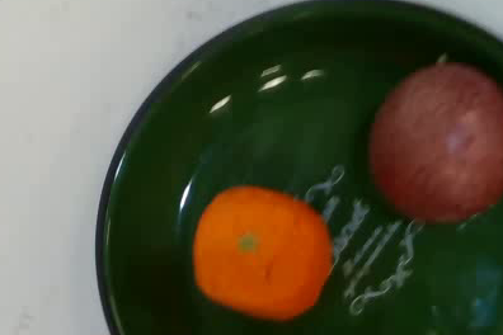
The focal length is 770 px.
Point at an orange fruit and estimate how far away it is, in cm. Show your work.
Pixel: (262, 254)
Edge pixels: (195, 237), (331, 269)
Span in the image = √((331 − 195)² + (269 − 237)²) = 140 px
Physical span ≈ 6.1 cm
Distance = focal length × physical span ÷ span in the image = 770 × 6.1 ÷ 140 = 33.5 cm
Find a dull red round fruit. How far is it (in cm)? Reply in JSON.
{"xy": [443, 140], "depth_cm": 30.3}
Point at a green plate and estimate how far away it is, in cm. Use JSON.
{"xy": [147, 300], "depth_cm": 36.8}
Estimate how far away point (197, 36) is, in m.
0.392
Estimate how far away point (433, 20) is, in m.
0.337
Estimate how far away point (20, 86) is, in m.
0.412
